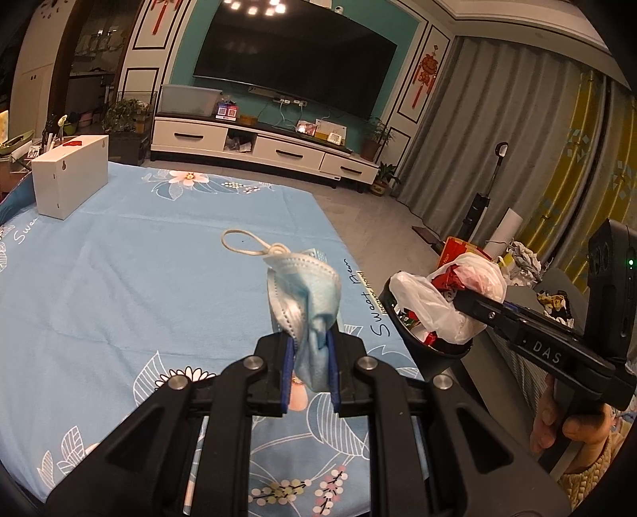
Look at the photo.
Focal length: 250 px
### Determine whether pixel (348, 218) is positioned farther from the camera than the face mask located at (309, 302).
Yes.

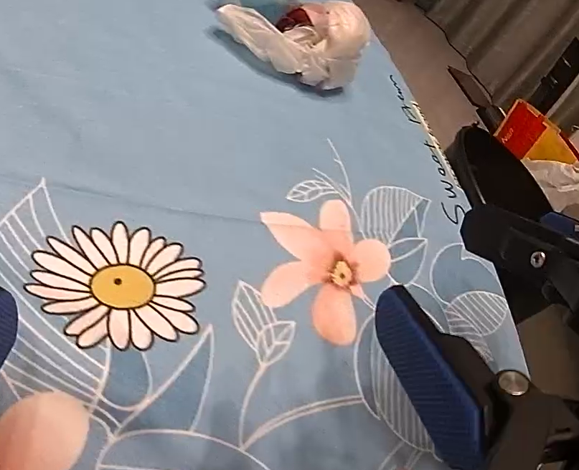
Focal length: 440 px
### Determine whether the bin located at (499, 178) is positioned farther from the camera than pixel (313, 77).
Yes.

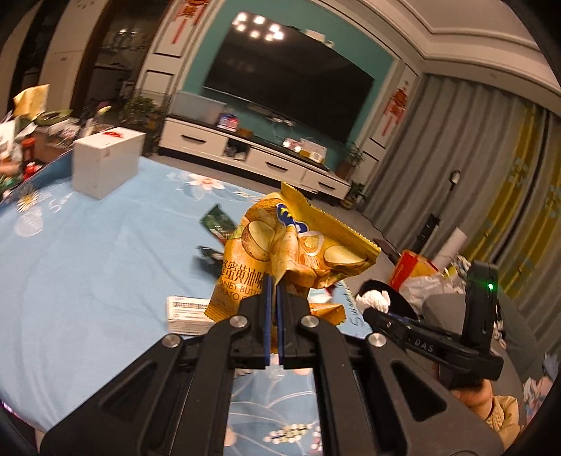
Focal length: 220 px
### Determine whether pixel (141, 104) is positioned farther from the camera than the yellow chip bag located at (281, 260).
Yes.

